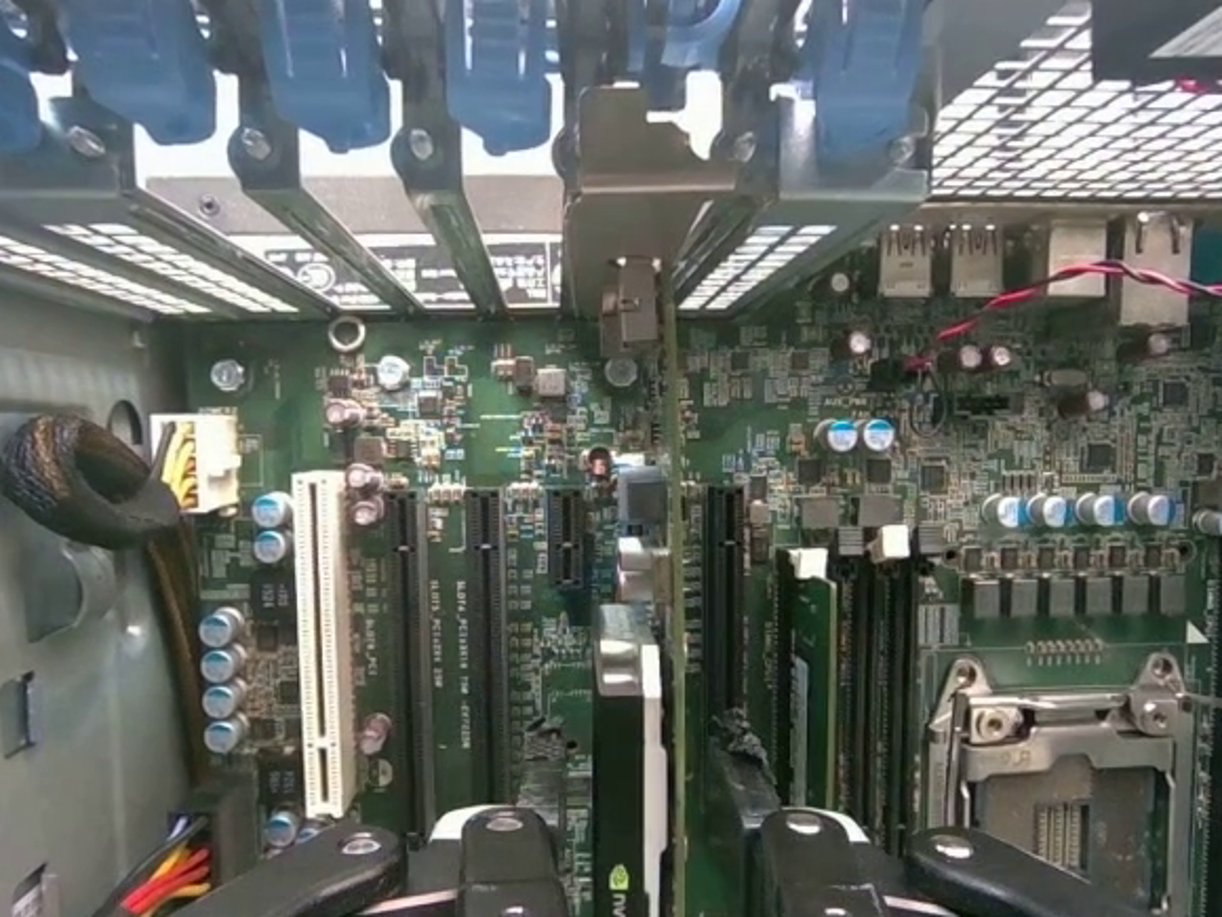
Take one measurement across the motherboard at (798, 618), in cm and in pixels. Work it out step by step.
Real size ≈ 27.3 cm
Edges: (204, 681), (1218, 574)
Size in pixels = √((1218 − 204)² + (681 − 574)²) = 1020 px
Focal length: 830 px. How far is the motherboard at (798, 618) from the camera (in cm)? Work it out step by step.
Distance from the camera = focal length × real size ÷ size in pixels = 830 × 27.3 ÷ 1020 = 22.2 cm
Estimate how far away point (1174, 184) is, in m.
0.172
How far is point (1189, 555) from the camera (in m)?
0.225
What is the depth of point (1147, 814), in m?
0.229
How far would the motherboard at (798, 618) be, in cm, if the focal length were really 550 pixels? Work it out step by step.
Distance from the camera = focal length × real size ÷ size in pixels = 550 × 27.3 ÷ 1020 = 14.7 cm
